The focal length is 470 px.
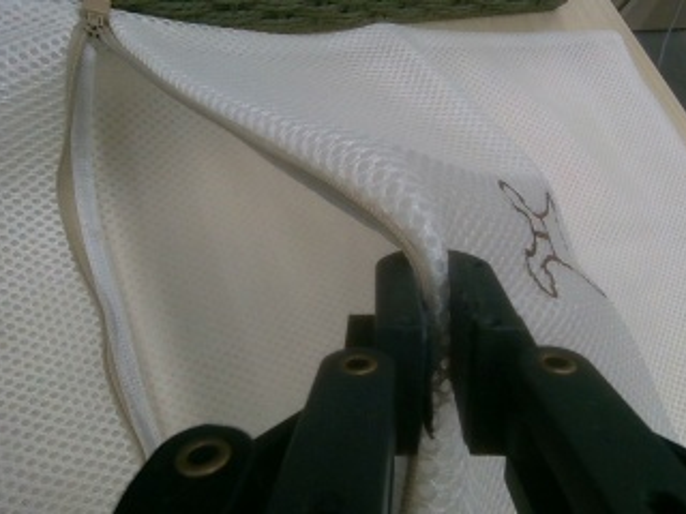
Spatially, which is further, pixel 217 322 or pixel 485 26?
pixel 485 26

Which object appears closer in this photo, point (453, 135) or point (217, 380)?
point (217, 380)

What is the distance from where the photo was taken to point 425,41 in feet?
1.044

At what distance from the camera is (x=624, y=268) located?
0.934 ft

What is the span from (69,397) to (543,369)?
7.74 inches

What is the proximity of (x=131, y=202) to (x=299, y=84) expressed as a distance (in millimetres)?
117

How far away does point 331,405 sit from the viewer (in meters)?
0.062

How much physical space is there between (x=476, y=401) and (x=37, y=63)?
0.837 ft

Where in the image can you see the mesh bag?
(254, 268)

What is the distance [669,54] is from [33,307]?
1.676 m

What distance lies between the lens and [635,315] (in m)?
0.275

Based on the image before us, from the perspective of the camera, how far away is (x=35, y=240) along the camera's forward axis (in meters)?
0.215

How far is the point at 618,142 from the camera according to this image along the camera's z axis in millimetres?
324

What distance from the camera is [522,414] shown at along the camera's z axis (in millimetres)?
65

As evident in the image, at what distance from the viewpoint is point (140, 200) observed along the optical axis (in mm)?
233

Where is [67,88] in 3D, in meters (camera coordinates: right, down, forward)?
(-0.131, -0.081, 0.234)

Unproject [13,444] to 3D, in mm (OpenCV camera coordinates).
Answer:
(-124, 71, 188)

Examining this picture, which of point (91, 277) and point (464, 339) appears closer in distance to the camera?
point (464, 339)
